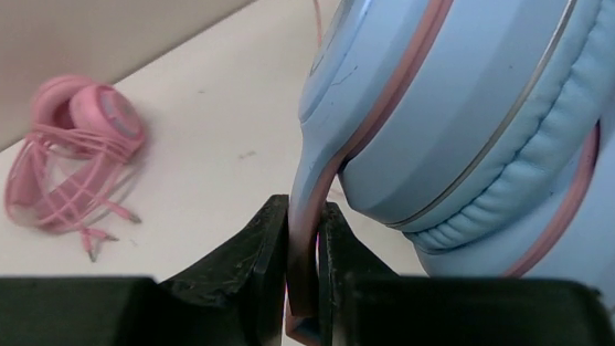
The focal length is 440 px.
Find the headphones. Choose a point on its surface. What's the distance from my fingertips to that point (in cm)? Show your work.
Where the fingertips would meet: pixel (303, 209), depth ≈ 14.9 cm
Headphones: pixel (84, 121), depth ≈ 53.6 cm
Ahead = object depth - fingertip depth = 53.6 - 14.9 = 38.7 cm
Right of the fingertips ≈ -28.9 cm
Down from the fingertips ≈ -6.6 cm
Straight-line distance = √(ahead² + right² + down²) = √(38.7² + (-28.9)² + (-6.6)²) = 48.7 cm
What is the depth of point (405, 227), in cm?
10.8
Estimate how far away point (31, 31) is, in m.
0.607
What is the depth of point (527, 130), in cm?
8.6
